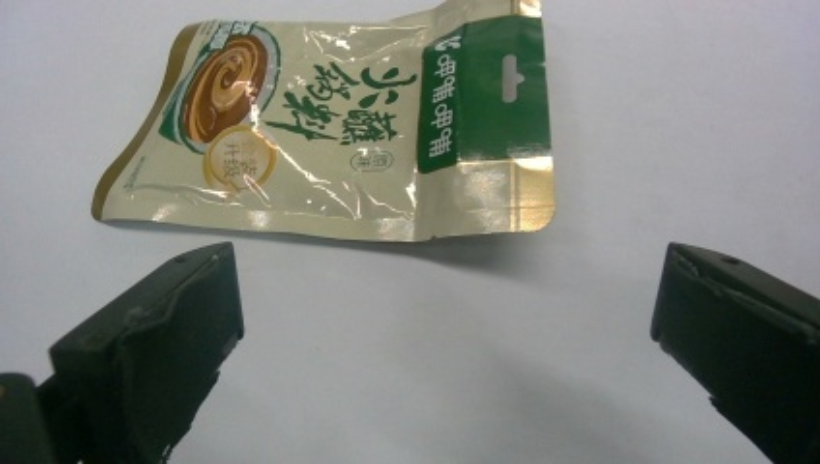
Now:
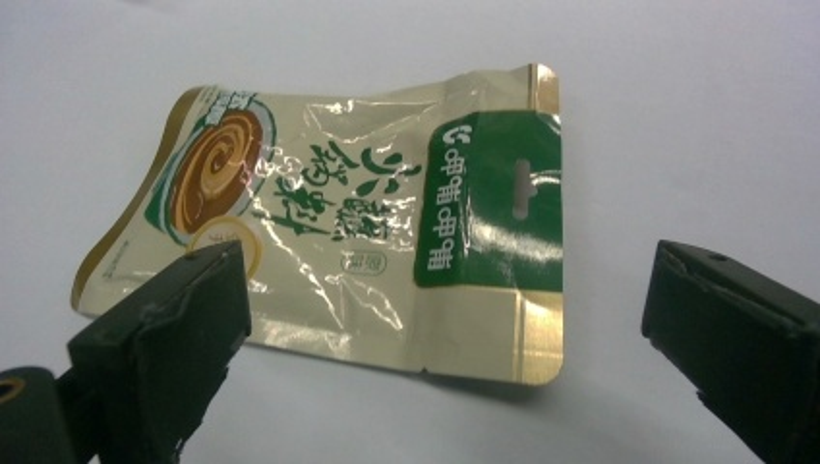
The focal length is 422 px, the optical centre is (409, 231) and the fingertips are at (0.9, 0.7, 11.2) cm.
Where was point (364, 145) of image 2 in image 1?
[363, 66]
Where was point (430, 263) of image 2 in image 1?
[431, 152]
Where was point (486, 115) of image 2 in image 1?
[474, 24]
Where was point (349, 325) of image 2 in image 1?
[362, 212]
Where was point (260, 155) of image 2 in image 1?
[266, 73]
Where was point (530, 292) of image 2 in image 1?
[522, 159]
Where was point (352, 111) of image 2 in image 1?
[351, 35]
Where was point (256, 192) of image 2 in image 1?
[266, 104]
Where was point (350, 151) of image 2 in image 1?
[350, 70]
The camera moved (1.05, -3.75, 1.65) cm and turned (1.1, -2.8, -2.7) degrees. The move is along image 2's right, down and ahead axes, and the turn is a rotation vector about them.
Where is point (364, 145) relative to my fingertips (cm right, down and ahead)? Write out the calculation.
Same point in image 1: (363, 66)
Lens distortion: small
With the camera's turn undone = (363, 66) rotated by (-1.1, 2.8, 2.7) degrees = (392, 74)
Parallax in y = 74 - 145 = -71 px
Pixels from centre = 74 - 231 = -157 px
Depth = (focal length × move down - pixels from centre × move ahead) / parallax = (422 × (-3.75) - (-157) × 1.65) / (-71) = (-1582.5 - (-259.05)) / (-71) = -1323.45 / (-71) = 18.6 cm
Right of the camera = (x - centre x) × depth / focal length = (364 - 409) × 18.6 / 422 = -2.0 cm
Down from the camera = (y - centre y) × depth / focal length = (145 - 231) × 18.6 / 422 = -3.8 cm
Offset = (right, down, depth) - fingertips = (-2.0, -3.8, 18.6) - (0.9, 0.7, 11.2) = (-2.9, -4.5, 7.4) cm
Between the fingers? no
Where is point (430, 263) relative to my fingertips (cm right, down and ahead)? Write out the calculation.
Same point in image 1: (431, 152)
Lens distortion: small
With the camera's turn undone = (431, 152) rotated by (-1.1, 2.8, 2.7) degrees = (455, 162)
Parallax in y = 162 - 263 = -101 px
Pixels from centre = 162 - 231 = -69 px
Depth = (focal length × move down - pixels from centre × move ahead) / parallax = (422 × (-3.75) - (-69) × 1.65) / (-101) = (-1582.5 - (-113.85)) / (-101) = -1468.65 / (-101) = 14.5 cm
Right of the camera = (x - centre x) × depth / focal length = (430 - 409) × 14.5 / 422 = 0.7 cm
Down from the camera = (y - centre y) × depth / focal length = (263 - 231) × 14.5 / 422 = 1.1 cm
Offset = (right, down, depth) - fingertips = (0.7, 1.1, 14.5) - (0.9, 0.7, 11.2) = (-0.2, 0.4, 3.3) cm
Between the fingers? no
